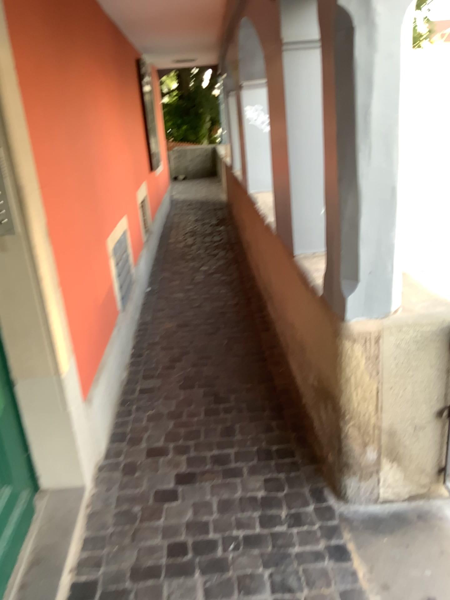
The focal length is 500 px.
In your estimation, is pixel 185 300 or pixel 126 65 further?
pixel 126 65

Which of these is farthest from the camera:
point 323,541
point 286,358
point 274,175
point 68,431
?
point 286,358

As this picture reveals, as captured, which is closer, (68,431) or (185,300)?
(68,431)

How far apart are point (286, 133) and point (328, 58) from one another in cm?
87

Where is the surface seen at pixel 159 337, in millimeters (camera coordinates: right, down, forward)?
(-459, 271, 3430)

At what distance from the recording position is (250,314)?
371 cm

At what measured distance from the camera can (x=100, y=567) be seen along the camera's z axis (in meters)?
1.71

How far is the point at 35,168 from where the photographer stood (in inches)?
69.0

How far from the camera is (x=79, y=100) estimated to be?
8.68 ft

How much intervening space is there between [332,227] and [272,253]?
162 cm

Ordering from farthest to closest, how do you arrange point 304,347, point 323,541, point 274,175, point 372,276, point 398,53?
point 274,175, point 304,347, point 323,541, point 372,276, point 398,53

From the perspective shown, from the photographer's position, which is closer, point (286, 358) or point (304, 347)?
point (304, 347)

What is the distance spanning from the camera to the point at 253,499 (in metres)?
1.96

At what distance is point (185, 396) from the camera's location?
8.91 ft

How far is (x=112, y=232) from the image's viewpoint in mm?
3348

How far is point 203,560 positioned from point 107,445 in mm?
822

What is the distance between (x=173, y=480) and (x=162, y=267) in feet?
10.2

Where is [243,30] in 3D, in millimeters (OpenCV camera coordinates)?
(138, -2078, 3857)

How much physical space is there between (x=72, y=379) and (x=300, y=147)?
4.75 ft

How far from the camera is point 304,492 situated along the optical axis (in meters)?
1.99

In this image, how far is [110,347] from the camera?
275cm

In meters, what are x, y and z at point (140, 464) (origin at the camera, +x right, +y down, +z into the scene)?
(-0.38, 0.74, 2.21)

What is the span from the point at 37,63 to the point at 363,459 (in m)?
1.96
